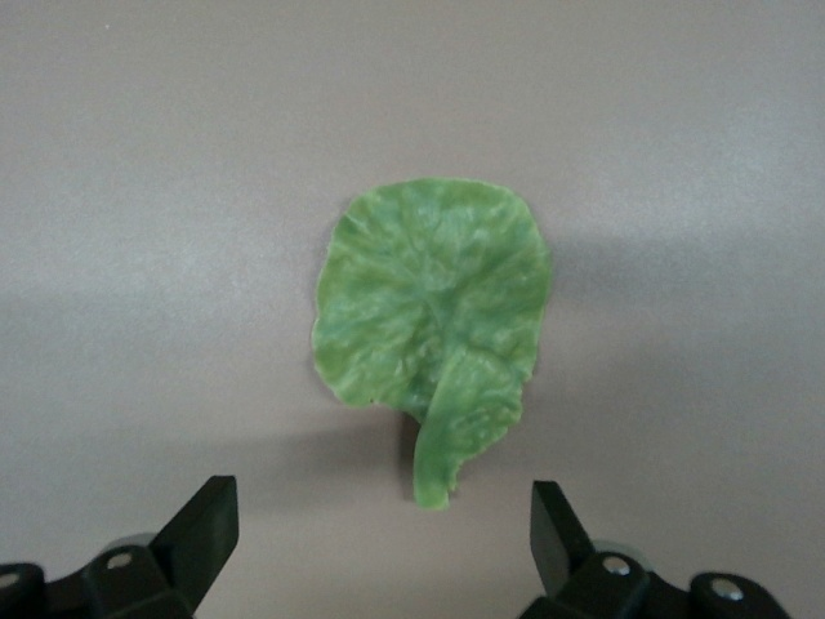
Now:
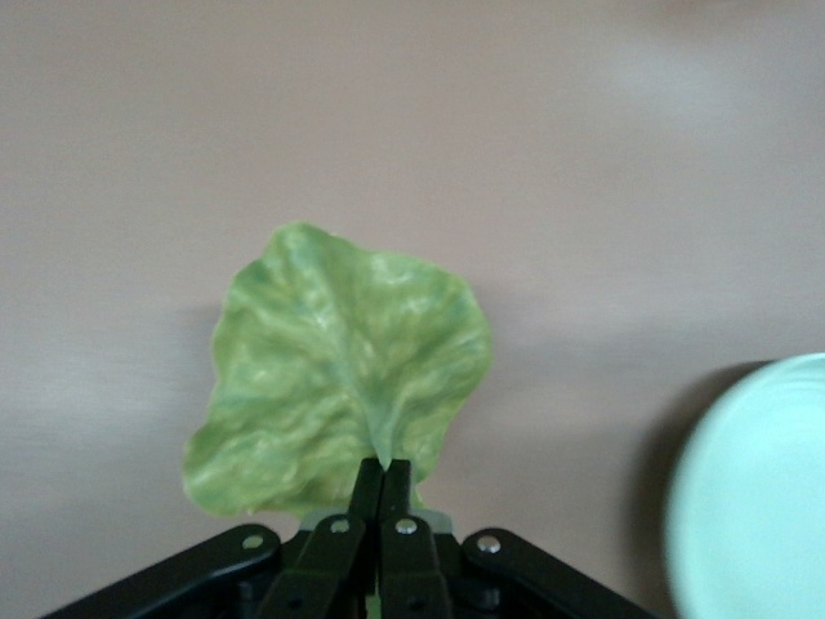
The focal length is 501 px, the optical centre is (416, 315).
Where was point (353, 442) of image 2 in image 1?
moved
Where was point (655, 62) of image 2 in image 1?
out of view
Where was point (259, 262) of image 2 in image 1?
moved
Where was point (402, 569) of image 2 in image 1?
on the gripper
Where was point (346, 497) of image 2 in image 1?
moved
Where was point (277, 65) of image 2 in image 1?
out of view
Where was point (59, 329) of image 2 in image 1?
[420, 119]
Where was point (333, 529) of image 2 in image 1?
on the gripper
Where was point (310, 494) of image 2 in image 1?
moved
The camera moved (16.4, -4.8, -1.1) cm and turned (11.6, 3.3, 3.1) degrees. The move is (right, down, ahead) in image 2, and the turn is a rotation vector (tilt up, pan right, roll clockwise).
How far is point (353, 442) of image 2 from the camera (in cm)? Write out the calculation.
Match in image 1: it moved, so can't triangulate
Depth ≈ 16.5 cm
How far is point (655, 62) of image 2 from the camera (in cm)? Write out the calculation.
Match in image 1: out of view, so can't triangulate
Depth ≈ 30.0 cm
